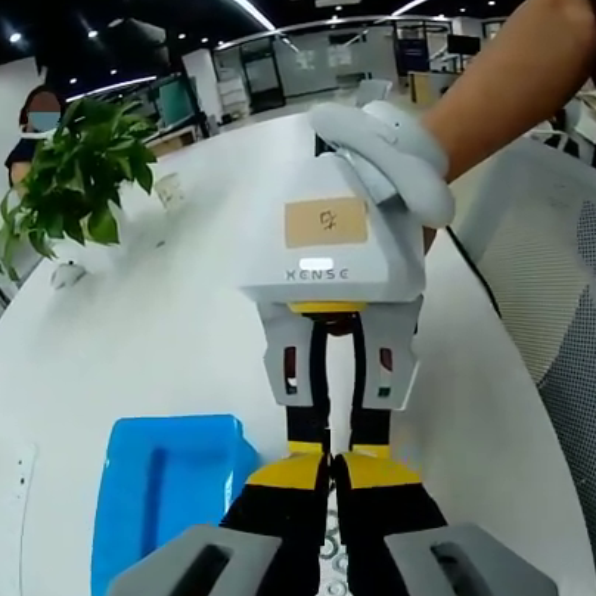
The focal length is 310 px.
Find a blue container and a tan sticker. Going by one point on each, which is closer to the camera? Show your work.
Blue container: at (174, 472), depth ≈ 21.8 cm
Tan sticker: at (326, 222), depth ≈ 9.2 cm
Compare the depths: 9.2 < 21.8
Closer to the camera: tan sticker
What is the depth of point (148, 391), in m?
0.288
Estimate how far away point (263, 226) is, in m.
0.095
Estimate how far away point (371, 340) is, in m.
0.159
